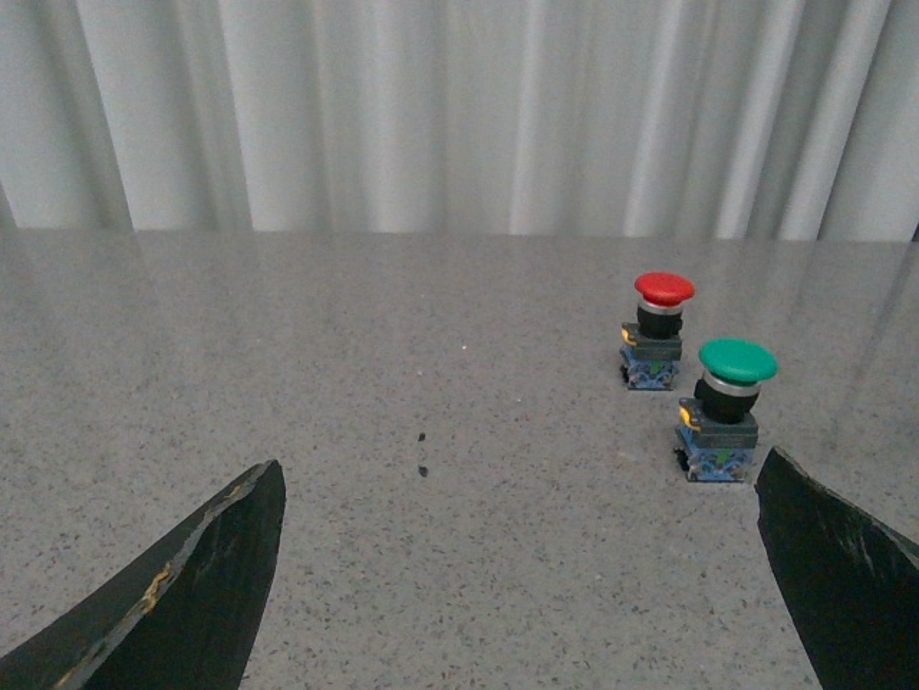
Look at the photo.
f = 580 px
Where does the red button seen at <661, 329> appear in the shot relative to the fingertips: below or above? The red button seen at <661, 329> appears above the fingertips in the shot.
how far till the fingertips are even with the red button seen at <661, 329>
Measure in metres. 0.259 metres more.
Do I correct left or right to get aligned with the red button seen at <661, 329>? Right for the red button seen at <661, 329>.
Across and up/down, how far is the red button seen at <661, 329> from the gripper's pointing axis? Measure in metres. You'd move 0.126 metres to the right and 0.107 metres down.
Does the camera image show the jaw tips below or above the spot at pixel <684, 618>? The jaw tips appear above the spot at pixel <684, 618> in the camera image.
